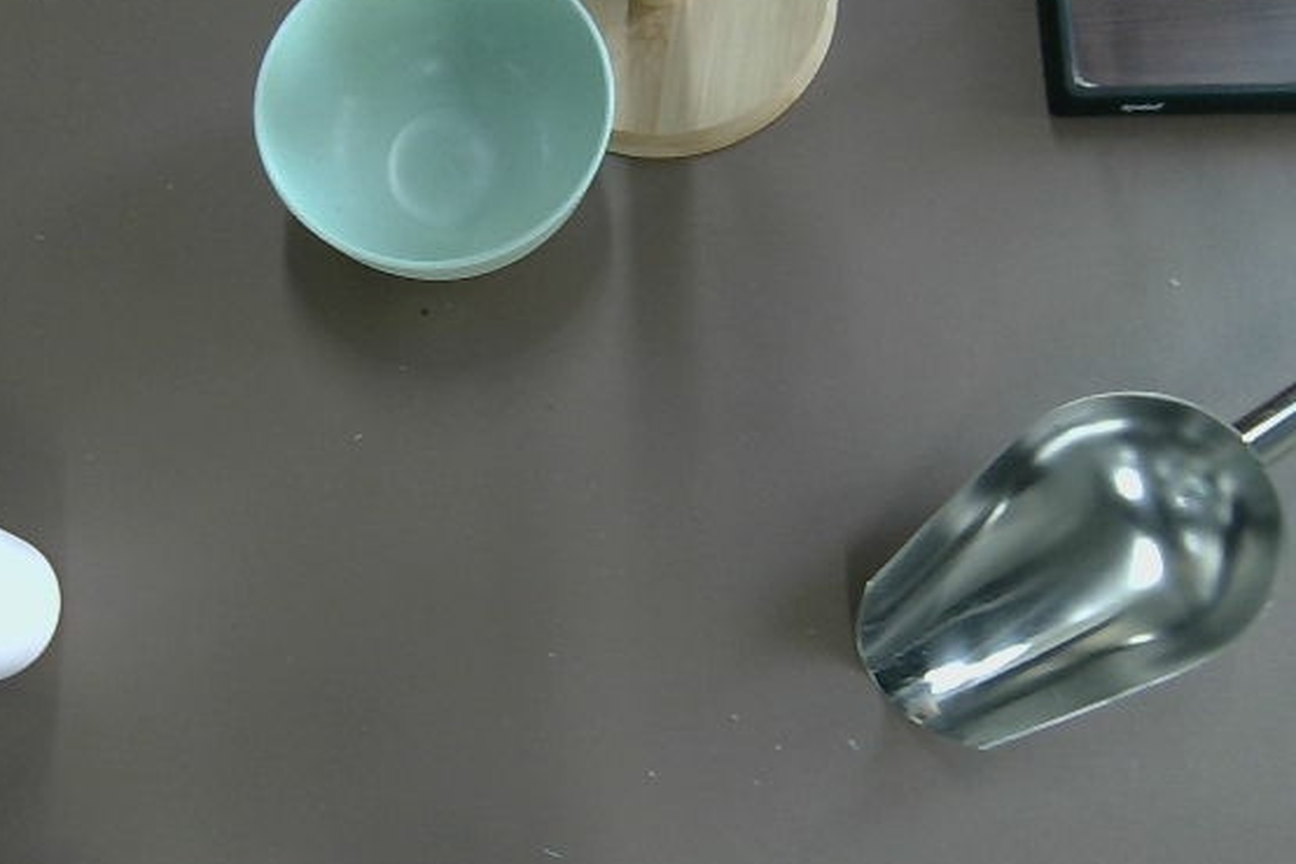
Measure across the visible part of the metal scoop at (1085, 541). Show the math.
Real size ≈ 10.0 cm
Edges: (1037, 421), (1143, 685)
Size in pixels = √((1143 - 1037)² + (685 - 421)²) = 284 px
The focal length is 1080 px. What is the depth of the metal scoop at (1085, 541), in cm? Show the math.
Distance = focal length × real size / size in pixels = 1080 × 10.0 / 284 = 38.0 cm
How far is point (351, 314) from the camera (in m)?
0.45
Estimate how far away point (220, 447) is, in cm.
43.8
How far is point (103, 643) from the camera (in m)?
0.42
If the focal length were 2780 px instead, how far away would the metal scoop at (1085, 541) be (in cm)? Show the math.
Distance = focal length × real size / size in pixels = 2780 × 10.0 / 284 = 97.9 cm
